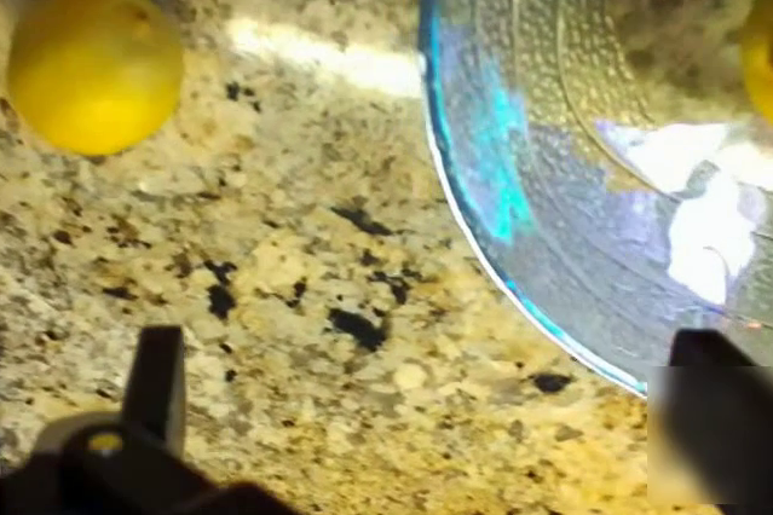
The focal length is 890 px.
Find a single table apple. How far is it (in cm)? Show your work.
Pixel: (94, 69)
Edge pixels: (8, 52), (181, 81)
Size in pixels = sqrt((181 - 8)^2 + (81 - 52)^2) = 175 px
Actual size: about 5.7 cm
Distance = focal length * actual size / size in pixels = 890 * 5.7 / 175 = 29.0 cm
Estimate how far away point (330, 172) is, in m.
0.36
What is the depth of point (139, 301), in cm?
43.1
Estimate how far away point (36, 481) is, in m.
0.11
